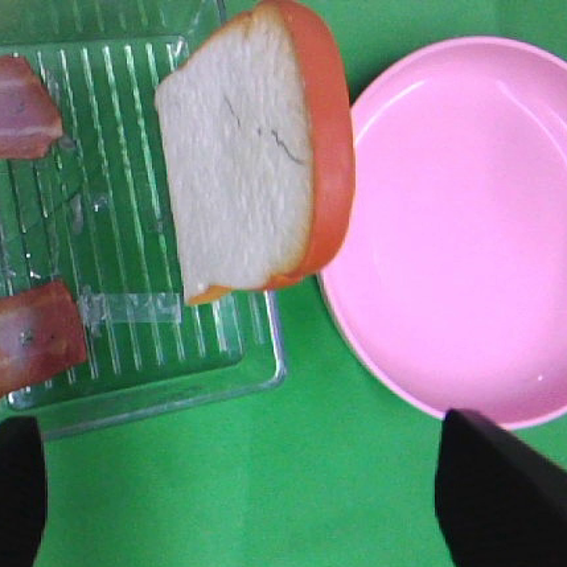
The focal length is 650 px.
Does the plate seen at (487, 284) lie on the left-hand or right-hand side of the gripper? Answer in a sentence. The plate seen at (487, 284) lies to the gripper's right.
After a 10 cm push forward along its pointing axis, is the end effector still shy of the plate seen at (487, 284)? Yes.
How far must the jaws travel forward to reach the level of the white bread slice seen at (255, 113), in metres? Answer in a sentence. The approach depth from the fingertips to the white bread slice seen at (255, 113) is about 0.150 m.
